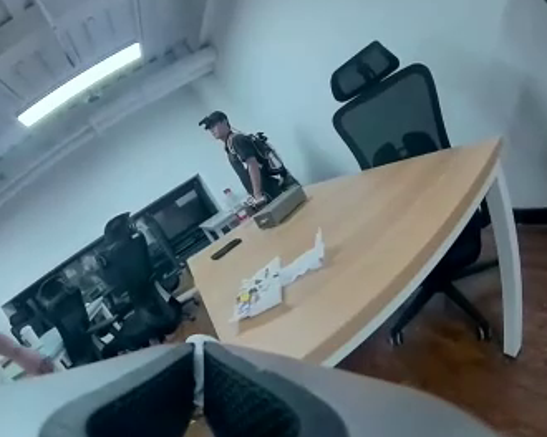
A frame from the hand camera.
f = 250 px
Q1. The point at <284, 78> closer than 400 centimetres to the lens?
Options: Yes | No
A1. Yes

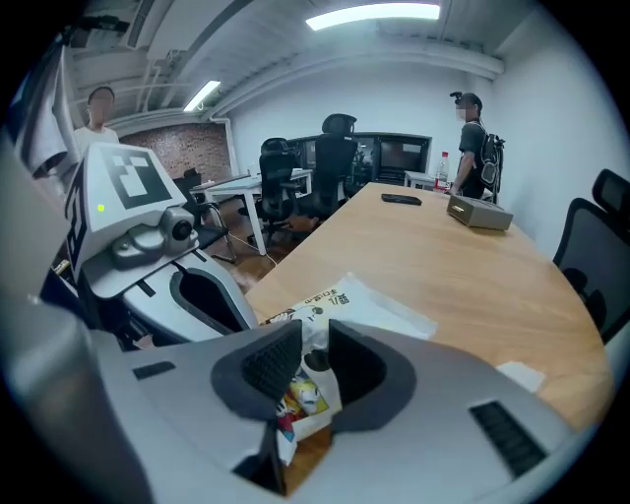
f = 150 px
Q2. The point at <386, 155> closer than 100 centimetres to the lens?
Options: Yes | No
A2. No

